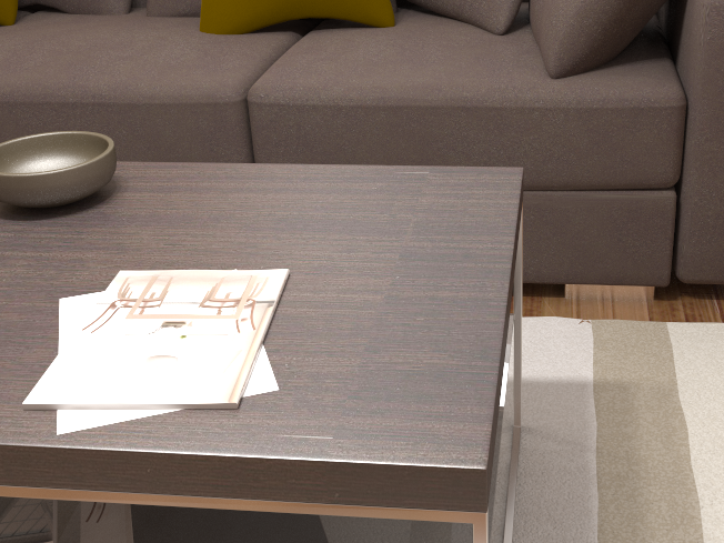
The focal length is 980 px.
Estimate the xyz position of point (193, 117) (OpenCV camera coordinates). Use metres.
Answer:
(-0.40, -0.37, 2.38)

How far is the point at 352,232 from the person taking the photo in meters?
1.51

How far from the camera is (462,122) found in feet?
7.39

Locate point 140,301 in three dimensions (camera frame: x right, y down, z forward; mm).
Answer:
(-292, 39, 1332)

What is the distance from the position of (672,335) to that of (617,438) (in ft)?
1.45

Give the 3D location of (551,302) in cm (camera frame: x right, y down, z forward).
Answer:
(47, 8, 243)

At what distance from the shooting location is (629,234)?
7.57ft

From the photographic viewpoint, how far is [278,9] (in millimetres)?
2746

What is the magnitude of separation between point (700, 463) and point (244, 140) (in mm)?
1284

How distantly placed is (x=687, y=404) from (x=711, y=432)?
103 millimetres

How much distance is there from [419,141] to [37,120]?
0.94 m

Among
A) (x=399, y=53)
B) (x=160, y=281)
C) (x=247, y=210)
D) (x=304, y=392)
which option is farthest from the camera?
(x=399, y=53)

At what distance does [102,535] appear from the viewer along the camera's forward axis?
53.2 inches

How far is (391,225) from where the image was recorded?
152cm

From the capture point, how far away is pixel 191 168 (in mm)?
1812

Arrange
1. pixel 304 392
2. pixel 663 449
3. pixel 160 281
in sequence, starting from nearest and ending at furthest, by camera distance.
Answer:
pixel 304 392 → pixel 160 281 → pixel 663 449

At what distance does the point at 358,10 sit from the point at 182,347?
5.67 feet

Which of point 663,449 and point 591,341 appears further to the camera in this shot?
point 591,341

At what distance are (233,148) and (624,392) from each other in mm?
1085

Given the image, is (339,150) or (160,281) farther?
(339,150)

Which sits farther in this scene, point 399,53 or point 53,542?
point 399,53

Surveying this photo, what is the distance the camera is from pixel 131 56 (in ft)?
8.39

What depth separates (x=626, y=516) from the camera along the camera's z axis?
1701 millimetres
